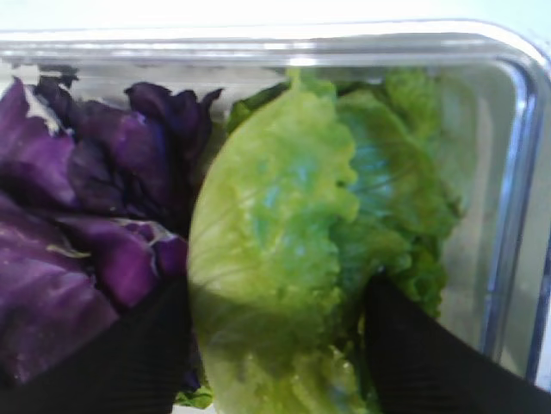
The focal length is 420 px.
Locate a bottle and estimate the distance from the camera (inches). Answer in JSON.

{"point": null, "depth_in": null}

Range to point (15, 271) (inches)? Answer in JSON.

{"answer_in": 4.6}

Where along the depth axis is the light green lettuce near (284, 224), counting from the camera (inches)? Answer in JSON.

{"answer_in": 3.6}

